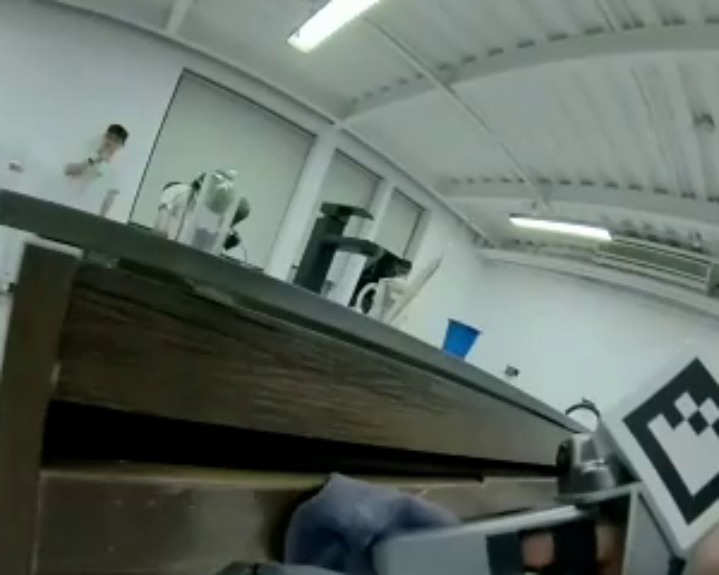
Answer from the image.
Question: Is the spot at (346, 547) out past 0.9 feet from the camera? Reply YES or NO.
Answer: NO

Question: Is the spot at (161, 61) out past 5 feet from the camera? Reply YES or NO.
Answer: YES

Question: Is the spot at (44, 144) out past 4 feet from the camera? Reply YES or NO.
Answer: YES

